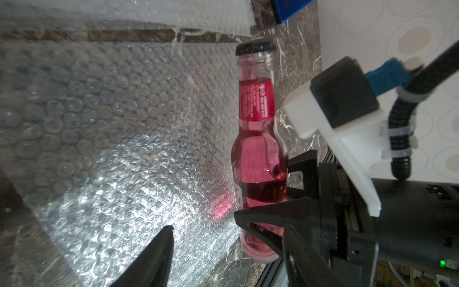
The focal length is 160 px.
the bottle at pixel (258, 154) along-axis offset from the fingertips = 49 millimetres
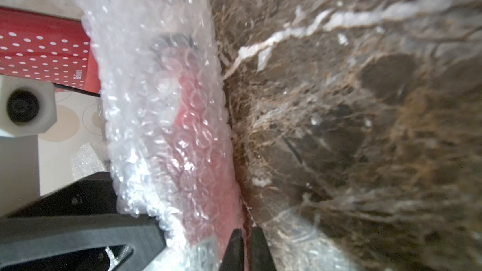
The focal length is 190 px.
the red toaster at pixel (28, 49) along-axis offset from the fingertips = 220 millimetres
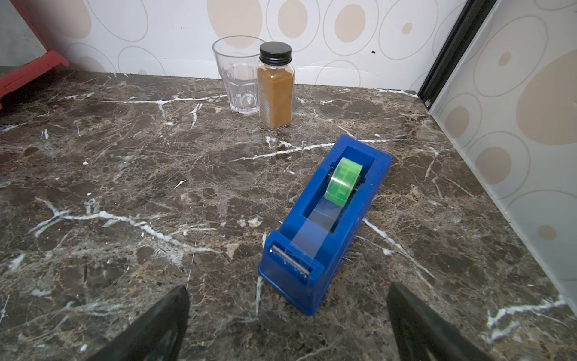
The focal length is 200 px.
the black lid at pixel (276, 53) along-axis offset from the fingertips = 228 millimetres
